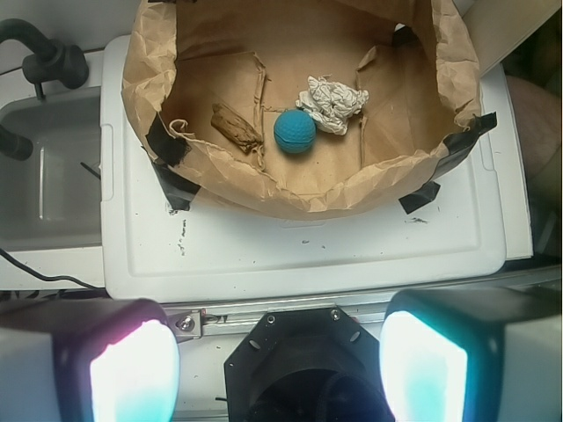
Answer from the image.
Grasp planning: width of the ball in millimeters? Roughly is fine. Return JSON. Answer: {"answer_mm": 39}
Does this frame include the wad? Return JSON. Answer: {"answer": true}
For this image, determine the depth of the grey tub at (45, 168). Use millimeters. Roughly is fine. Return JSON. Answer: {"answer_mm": 350}
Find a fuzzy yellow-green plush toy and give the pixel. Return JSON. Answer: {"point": null}
